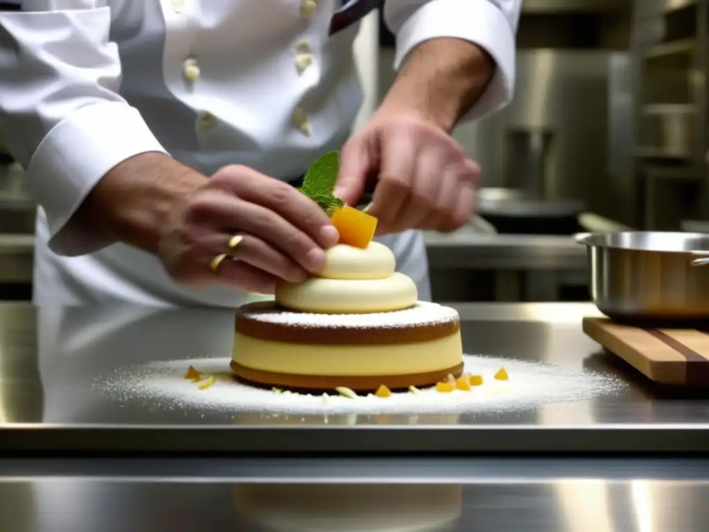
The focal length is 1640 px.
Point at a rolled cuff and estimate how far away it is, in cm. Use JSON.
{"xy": [83, 167], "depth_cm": 133.9}
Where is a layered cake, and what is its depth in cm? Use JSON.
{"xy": [348, 330], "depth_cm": 115.6}
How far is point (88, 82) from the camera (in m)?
1.389
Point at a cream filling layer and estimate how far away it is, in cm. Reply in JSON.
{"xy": [349, 357], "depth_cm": 115.4}
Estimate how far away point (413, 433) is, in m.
1.009
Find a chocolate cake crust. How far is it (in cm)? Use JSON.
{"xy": [345, 325], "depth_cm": 115.8}
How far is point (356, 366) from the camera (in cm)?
115.3
